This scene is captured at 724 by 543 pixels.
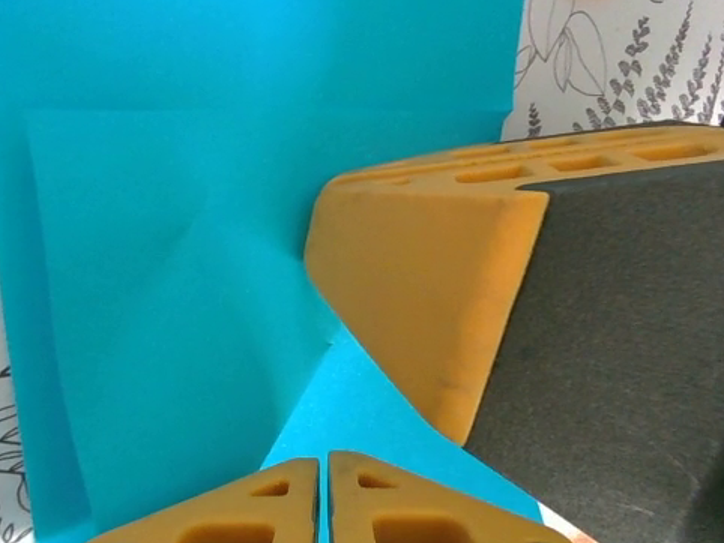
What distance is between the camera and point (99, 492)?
0.088 metres

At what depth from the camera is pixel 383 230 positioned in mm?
84

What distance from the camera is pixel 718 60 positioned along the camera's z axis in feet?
0.600

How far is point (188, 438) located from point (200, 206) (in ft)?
0.130

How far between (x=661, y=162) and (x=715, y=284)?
16mm

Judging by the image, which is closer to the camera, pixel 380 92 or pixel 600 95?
pixel 380 92

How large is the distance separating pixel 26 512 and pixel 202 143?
6.0cm

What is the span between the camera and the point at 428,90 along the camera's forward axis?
108mm

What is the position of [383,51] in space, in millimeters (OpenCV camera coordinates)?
(4, -37, 99)

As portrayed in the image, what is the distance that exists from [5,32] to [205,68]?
0.082 feet

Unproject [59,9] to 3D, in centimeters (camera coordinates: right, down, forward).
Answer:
(-3.5, -3.1, 6.6)

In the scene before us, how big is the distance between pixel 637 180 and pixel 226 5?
0.057 metres

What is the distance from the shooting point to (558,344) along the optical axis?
74 millimetres

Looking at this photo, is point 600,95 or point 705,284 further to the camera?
point 600,95

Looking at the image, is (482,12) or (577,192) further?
(482,12)

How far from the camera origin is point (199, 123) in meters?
0.081

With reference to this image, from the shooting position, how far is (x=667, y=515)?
3.11 inches

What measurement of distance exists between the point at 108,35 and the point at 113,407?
5.2 centimetres

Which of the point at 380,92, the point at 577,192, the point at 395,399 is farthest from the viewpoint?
the point at 395,399

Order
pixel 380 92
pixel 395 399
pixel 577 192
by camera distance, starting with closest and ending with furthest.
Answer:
1. pixel 577 192
2. pixel 380 92
3. pixel 395 399

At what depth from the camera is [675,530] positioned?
0.080 meters

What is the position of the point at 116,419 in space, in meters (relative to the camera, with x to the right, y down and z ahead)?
(-0.037, 0.022, 0.087)

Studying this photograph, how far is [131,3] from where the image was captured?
0.071 m
